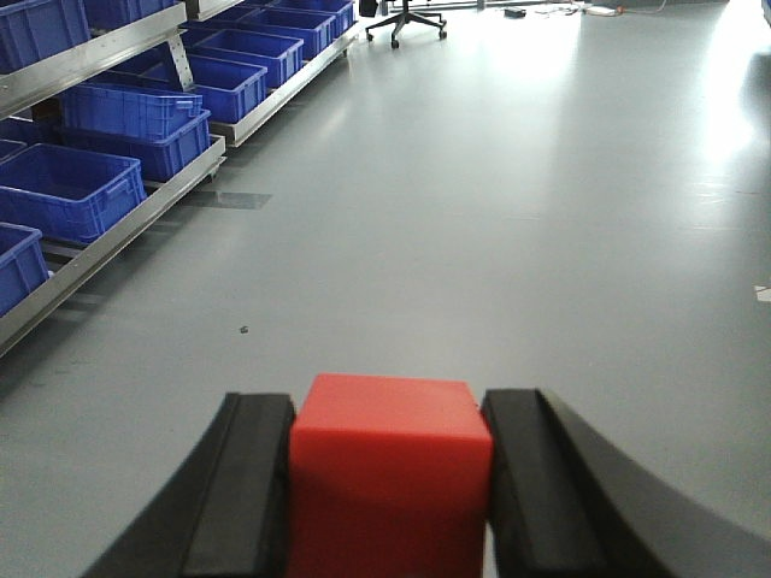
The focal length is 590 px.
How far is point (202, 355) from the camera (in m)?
1.732
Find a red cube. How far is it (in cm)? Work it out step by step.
Position in the image: (387, 476)
Edge pixels: (290, 475), (489, 479)
Size in the image = √((489 - 290)² + (479 - 475)²) = 199 px
Physical size ≈ 3.4 cm
Distance from the camera = focal length × physical size / size in the image = 590 × 3.4 / 199 = 10.1 cm
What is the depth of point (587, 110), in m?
2.813
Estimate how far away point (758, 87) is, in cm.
276.0
